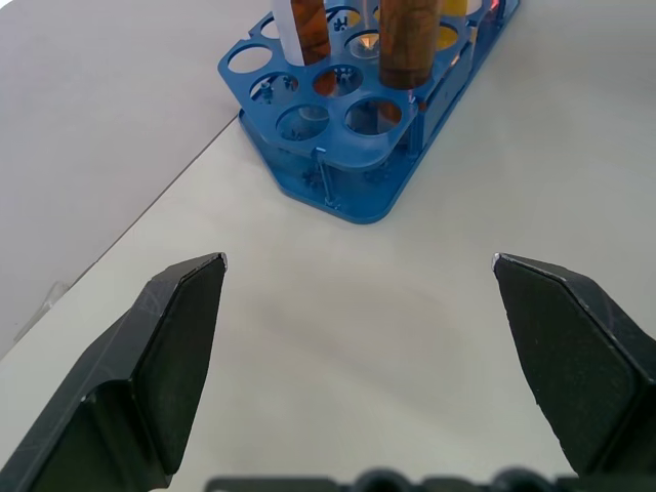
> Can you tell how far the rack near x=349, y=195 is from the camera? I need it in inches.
9.3 inches
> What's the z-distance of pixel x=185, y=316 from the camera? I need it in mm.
75 millimetres
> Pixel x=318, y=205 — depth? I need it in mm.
241 millimetres
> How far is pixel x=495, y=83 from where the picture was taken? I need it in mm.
277 millimetres
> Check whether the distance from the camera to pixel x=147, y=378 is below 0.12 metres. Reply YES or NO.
YES
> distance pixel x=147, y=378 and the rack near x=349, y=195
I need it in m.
0.186 metres
